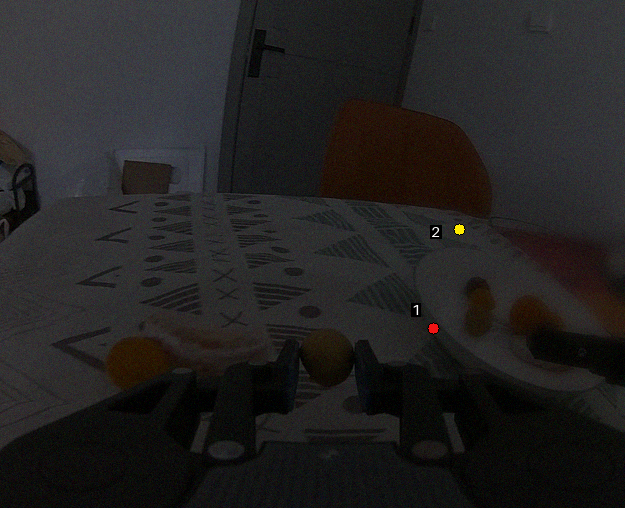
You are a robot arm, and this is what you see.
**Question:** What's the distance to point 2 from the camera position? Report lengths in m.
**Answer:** 0.501 metres

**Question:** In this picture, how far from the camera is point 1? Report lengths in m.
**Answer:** 0.237 metres

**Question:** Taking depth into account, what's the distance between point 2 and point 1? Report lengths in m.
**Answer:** 0.313 metres

